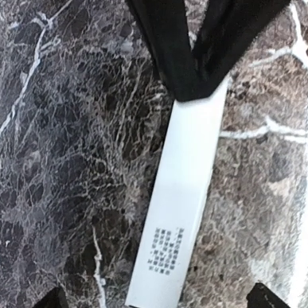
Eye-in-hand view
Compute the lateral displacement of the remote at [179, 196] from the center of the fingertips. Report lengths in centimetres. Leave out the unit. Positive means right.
1.2
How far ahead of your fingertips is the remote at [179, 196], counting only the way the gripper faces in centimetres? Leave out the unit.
6.1
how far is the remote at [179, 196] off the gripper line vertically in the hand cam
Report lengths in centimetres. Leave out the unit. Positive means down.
-0.9
